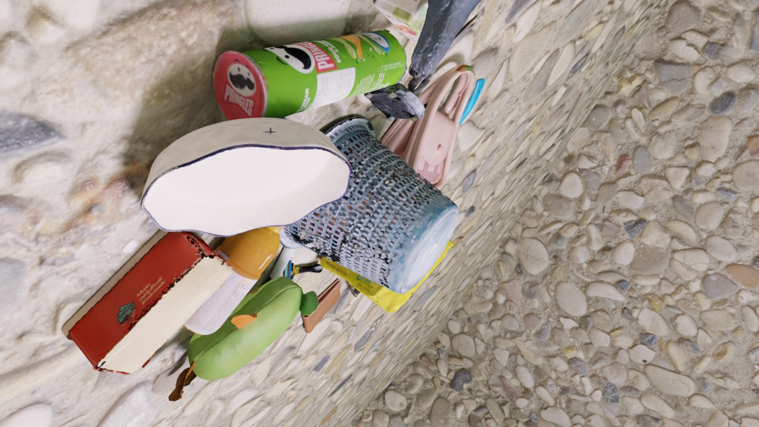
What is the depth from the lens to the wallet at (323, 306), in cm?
119.4
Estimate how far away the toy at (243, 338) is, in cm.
81.4
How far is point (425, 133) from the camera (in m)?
0.91
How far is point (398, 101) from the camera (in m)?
0.70
